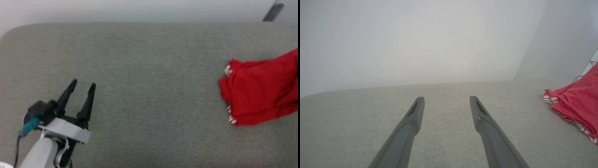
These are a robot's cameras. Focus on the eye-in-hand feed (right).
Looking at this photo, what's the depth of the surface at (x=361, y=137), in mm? 207 millimetres
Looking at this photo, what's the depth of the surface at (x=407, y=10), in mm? 391 millimetres
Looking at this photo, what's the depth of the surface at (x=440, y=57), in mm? 514 millimetres
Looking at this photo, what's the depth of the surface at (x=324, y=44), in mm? 362 millimetres
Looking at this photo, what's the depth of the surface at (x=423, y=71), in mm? 524 millimetres
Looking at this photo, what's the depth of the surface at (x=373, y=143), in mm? 198 millimetres
